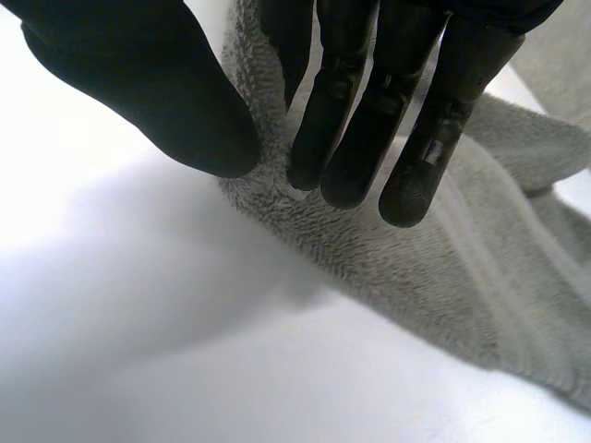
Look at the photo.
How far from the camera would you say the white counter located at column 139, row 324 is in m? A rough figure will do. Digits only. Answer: 0.14
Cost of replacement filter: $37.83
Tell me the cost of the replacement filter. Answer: $37.83
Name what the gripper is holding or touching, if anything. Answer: A grey towel
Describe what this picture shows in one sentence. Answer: Black robotic fingers reach over a grey towel with lighter stripes lying on a smooth white surface.
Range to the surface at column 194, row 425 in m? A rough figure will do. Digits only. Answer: 0.14
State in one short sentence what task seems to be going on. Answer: The robot seems to be handling a piece of fabric, perhaps to fold or move it.
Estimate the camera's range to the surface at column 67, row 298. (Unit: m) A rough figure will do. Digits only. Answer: 0.13
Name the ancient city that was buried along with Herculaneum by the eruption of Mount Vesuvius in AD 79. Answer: Pompeii
